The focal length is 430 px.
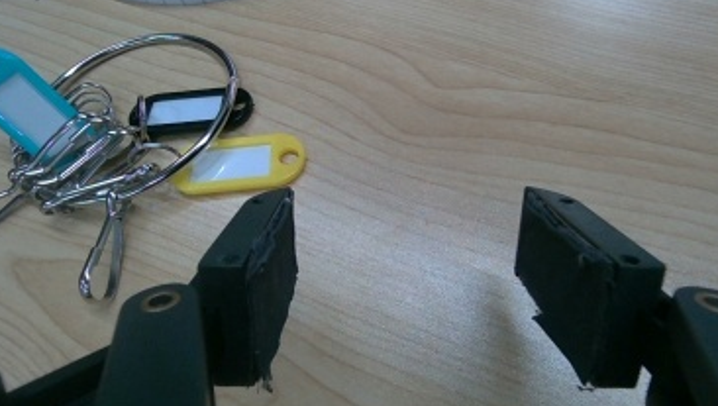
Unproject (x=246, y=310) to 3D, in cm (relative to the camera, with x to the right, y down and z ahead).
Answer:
(-1.7, 1.6, 6.4)

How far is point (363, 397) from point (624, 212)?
9.6cm

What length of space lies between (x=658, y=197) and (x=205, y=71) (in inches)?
6.88

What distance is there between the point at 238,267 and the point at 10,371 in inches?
4.43

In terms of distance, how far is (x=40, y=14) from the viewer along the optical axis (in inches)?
8.35

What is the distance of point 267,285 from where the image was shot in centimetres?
7.2

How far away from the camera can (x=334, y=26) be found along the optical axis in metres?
0.185

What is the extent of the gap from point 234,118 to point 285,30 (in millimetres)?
54

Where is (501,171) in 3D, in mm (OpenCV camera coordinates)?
(48, -11, 141)

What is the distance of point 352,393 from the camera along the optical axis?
115 millimetres

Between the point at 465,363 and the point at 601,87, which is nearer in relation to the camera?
the point at 465,363

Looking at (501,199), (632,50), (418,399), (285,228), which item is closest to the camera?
(285,228)

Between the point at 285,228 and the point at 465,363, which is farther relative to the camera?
the point at 465,363

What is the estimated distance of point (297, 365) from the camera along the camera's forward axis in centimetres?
12.0

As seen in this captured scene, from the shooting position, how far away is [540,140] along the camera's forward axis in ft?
0.476

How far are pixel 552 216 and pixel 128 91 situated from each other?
17.3cm

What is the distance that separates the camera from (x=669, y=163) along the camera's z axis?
135 millimetres

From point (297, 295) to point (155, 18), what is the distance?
15.6 cm

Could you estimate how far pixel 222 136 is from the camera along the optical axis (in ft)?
0.528

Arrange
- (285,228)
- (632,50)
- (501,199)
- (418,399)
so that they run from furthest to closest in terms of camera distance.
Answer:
(632,50) > (501,199) > (418,399) > (285,228)

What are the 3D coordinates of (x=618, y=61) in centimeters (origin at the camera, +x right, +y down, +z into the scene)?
(9.9, -5.4, 15.8)

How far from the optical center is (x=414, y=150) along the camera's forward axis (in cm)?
14.9

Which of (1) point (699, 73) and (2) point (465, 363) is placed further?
(1) point (699, 73)
